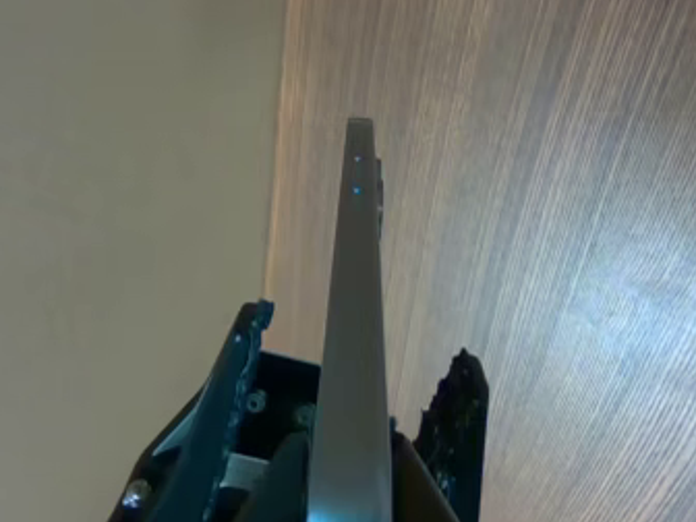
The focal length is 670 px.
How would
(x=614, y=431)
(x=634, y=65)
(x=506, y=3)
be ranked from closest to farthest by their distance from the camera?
(x=634, y=65)
(x=506, y=3)
(x=614, y=431)

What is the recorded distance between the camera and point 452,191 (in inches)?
17.51

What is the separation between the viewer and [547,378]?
440mm

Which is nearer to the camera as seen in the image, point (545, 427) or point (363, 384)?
point (363, 384)

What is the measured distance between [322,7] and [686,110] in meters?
0.265

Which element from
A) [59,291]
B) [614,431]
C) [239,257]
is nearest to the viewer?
[614,431]

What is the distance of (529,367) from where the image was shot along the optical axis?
0.450 meters

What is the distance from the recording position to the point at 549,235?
1.307 ft

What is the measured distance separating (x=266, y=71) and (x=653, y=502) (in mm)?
403

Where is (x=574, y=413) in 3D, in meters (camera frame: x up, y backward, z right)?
(-0.096, -0.433, 0.144)

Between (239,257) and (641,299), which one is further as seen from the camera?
(239,257)

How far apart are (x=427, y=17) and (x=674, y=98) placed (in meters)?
0.158

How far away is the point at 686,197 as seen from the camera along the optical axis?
1.081 ft

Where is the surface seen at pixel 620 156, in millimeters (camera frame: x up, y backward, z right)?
(55, -348, 142)

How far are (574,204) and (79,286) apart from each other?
14.33 inches

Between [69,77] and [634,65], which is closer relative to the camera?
[634,65]

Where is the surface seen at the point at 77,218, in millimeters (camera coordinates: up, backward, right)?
(31, -480, -194)

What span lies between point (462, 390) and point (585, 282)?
270 mm

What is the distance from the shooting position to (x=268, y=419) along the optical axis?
241 millimetres

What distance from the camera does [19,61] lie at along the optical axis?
392 millimetres

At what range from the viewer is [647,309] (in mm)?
368

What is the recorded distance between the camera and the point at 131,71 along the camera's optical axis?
446 mm

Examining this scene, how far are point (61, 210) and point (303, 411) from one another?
0.303 metres
